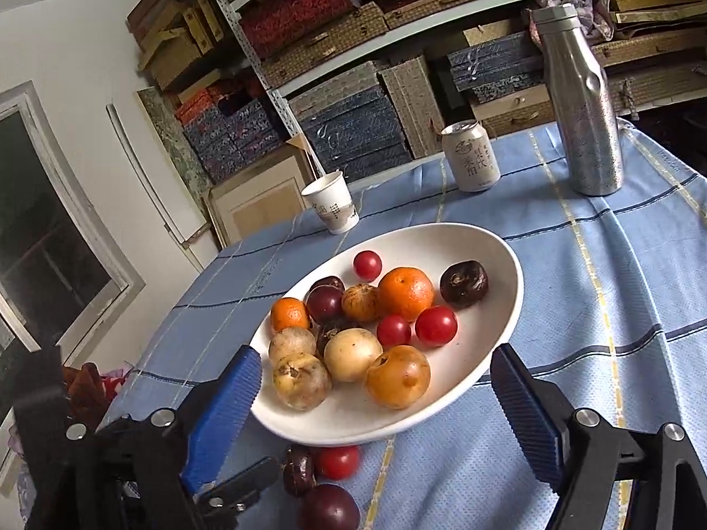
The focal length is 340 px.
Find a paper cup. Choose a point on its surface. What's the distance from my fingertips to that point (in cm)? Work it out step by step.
Where the fingertips would meet: pixel (380, 352), depth: about 12.9 cm
Paper cup: pixel (332, 202), depth: about 51.0 cm
Ahead = object depth - fingertip depth = 51.0 - 12.9 = 38.1 cm
Right of the fingertips: about -7.0 cm
Down from the fingertips: about -12.2 cm
Distance = sqrt(ahead^2 + right^2 + down^2) = sqrt(38.1^2 + (-7.0)^2 + (-12.2)^2) = 40.6 cm
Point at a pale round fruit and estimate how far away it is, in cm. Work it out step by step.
Position in the image: (352, 354)
Edge pixels: (332, 377), (368, 330)
Apparent span = sqrt((368 - 332)^2 + (377 - 330)^2) = 59 px
Actual span: about 4.5 cm
Distance from the camera = focal length * actual span / apparent span = 340 * 4.5 / 59 = 25.9 cm
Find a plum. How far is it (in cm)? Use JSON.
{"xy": [328, 513], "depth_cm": 15.0}
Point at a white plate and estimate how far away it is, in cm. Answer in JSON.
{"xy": [352, 425], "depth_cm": 21.7}
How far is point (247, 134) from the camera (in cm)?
146.4
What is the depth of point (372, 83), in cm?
121.0
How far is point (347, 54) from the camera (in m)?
1.118
